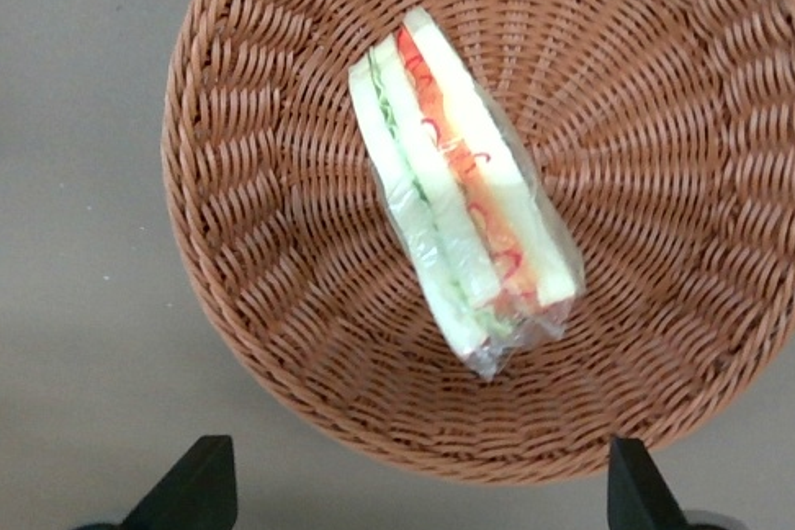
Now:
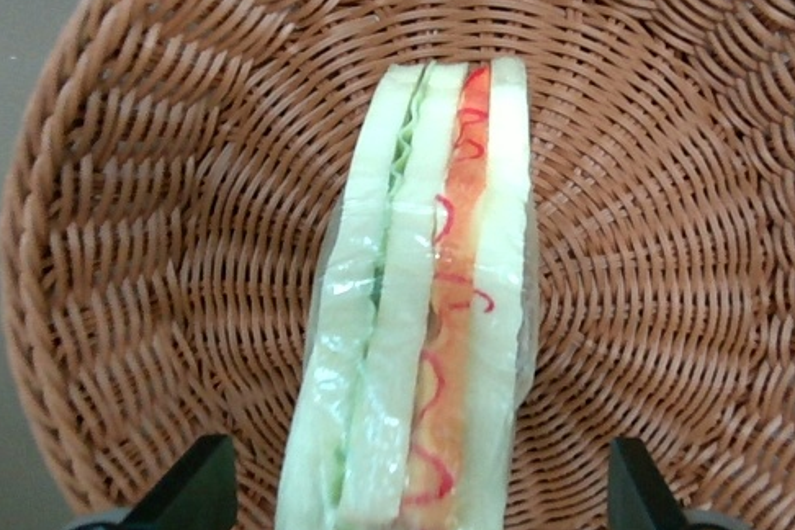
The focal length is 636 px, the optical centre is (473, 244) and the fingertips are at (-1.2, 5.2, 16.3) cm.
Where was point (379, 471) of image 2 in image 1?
[479, 276]
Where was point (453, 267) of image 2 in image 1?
[455, 151]
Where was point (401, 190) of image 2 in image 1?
[400, 132]
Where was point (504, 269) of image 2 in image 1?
[485, 133]
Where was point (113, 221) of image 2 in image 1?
[262, 276]
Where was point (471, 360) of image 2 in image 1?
[494, 190]
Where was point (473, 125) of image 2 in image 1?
[418, 67]
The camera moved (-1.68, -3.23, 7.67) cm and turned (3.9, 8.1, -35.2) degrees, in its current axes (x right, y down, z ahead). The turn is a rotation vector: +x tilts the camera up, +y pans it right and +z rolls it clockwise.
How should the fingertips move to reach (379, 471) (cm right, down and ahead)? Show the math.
Same point in image 1: (479, 276)
Lens distortion: small
Without the rotation = (479, 276) rotated by (-3.9, -8.1, 35.2) degrees = (361, 288)
Parallax in y = 288 - 471 = -183 px
Pixels from centre = 288 - 244 = 44 px
Depth = (focal length * move down - pixels from centre * move ahead) / parallax = (636 * (-3.23) - 44 * 7.67) / (-183) = (-2054.28 - 337.48) / (-183) = -2391.76 / (-183) = 13.1 cm
Right of the camera = (x - centre x) * depth / focal length = (379 - 473) * 13.1 / 636 = -1.9 cm
Down from the camera = (y - centre y) * depth / focal length = (471 - 244) * 13.1 / 636 = 4.7 cm
From the fingertips = (right, down, depth) - fingertips = (-1.9, 4.7, 13.1) - (-1.2, 5.2, 16.3) = (-0.7, -0.5, -3.2) cm
Between the fingers? maybe
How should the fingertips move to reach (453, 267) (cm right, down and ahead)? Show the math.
Same point in image 1: (455, 151)
Lens distortion: small
Without the rotation = (455, 151) rotated by (-3.9, -8.1, 35.2) degrees = (415, 172)
Parallax in y = 172 - 267 = -95 px
Pixels from centre = 172 - 244 = -72 px
Depth = (focal length * move down - pixels from centre * move ahead) / parallax = (636 * (-3.23) - (-72) * 7.67) / (-95) = (-2054.28 - (-552.24)) / (-95) = -1502.04 / (-95) = 15.8 cm
Right of the camera = (x - centre x) * depth / focal length = (453 - 473) * 15.8 / 636 = -0.5 cm
Down from the camera = (y - centre y) * depth / focal length = (267 - 244) * 15.8 / 636 = 0.6 cm
From the fingertips = (right, down, depth) - fingertips = (-0.5, 0.6, 15.8) - (-1.2, 5.2, 16.3) = (0.7, -4.6, -0.5) cm
Between the fingers? no
